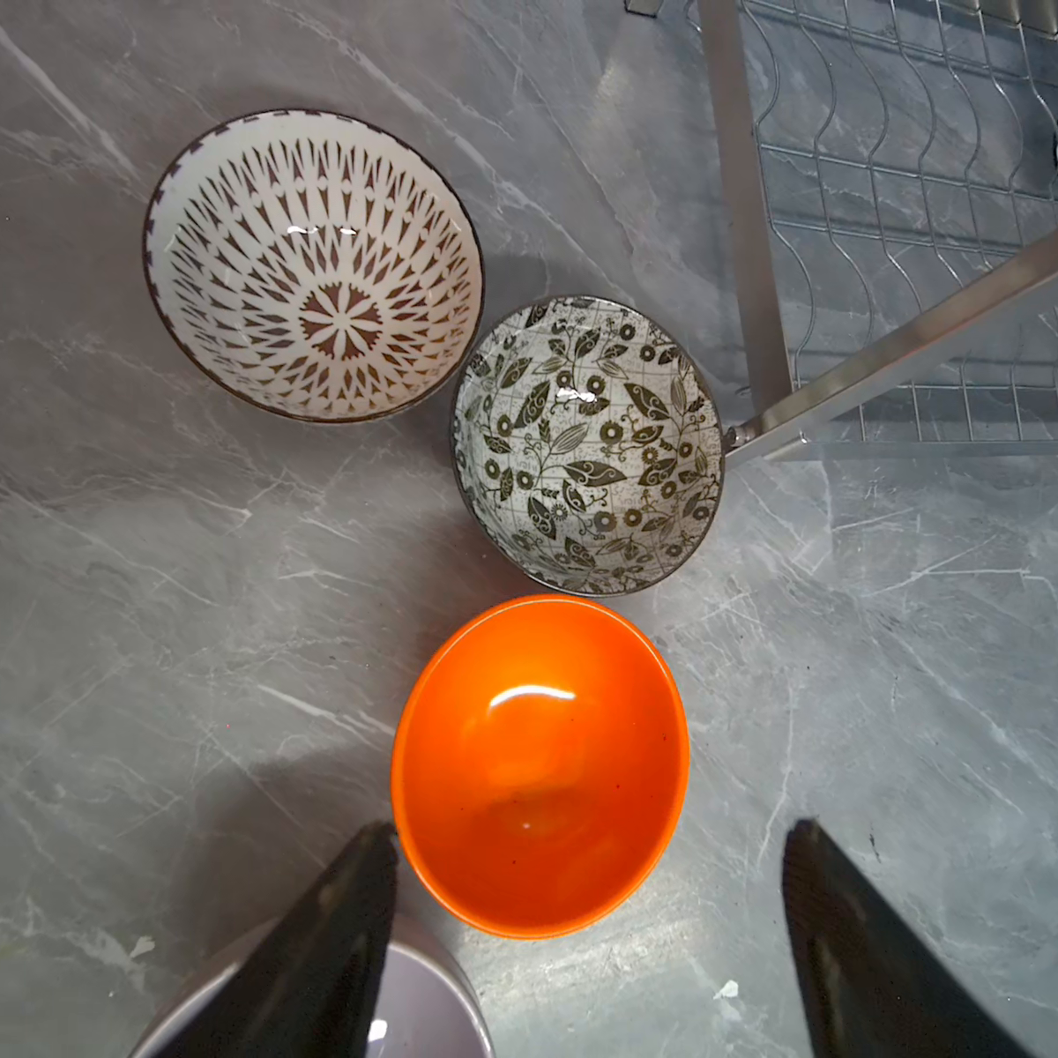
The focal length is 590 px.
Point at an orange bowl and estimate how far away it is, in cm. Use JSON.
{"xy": [539, 765], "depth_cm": 25.5}
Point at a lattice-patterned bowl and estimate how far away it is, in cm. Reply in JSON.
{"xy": [309, 240], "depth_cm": 25.2}
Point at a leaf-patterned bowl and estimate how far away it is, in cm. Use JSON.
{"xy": [586, 416], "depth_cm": 28.7}
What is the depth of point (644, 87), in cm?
34.3
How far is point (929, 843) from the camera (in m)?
0.333
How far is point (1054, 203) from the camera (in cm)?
45.0
